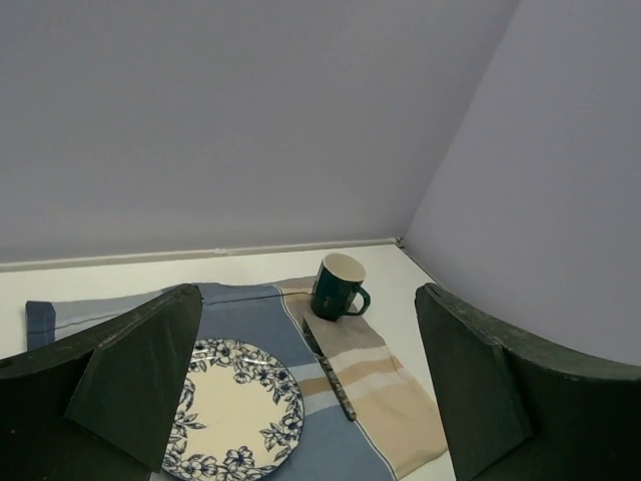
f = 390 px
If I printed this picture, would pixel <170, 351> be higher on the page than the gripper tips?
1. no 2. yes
1
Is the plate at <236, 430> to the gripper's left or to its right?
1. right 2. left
2
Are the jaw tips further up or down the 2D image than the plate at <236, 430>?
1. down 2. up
2
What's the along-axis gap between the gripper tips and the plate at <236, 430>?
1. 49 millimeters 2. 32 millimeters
1
